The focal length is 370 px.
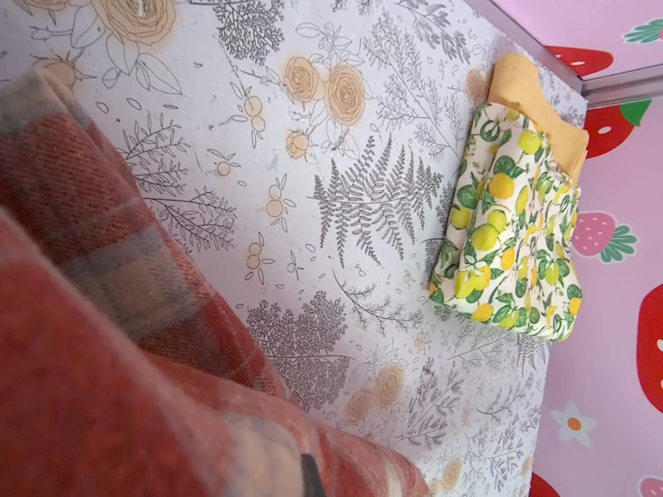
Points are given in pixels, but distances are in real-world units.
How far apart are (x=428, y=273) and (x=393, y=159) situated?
0.113 meters

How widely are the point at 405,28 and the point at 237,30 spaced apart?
0.510 feet

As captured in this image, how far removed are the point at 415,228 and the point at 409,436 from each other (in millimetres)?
196

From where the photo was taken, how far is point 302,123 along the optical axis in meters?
0.257

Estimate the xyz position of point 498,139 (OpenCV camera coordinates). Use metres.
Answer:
(0.156, -0.095, 0.375)

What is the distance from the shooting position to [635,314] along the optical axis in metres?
0.581

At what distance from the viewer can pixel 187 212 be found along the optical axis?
0.209 metres

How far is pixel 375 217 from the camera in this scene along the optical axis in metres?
0.315

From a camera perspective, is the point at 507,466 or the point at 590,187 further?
the point at 590,187

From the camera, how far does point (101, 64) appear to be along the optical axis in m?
0.174

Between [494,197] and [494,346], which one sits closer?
[494,197]

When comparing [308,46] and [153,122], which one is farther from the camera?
[308,46]

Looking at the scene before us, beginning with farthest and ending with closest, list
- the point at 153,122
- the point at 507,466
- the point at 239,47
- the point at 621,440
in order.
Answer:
the point at 621,440
the point at 507,466
the point at 239,47
the point at 153,122

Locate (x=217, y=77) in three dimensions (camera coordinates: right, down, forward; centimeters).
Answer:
(-6.8, -9.3, 21.4)

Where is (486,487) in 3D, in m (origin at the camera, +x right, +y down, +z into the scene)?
(0.203, 0.299, 0.510)

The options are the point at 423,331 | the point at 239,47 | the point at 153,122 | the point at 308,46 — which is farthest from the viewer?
the point at 423,331

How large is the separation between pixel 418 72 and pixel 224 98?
7.35 inches

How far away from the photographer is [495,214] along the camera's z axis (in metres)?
0.349

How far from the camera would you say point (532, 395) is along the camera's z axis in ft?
1.885

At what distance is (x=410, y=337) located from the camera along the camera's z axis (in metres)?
0.365

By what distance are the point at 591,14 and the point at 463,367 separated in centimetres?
39.1

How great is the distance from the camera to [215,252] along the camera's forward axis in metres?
0.223

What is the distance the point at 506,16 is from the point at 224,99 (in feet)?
1.275
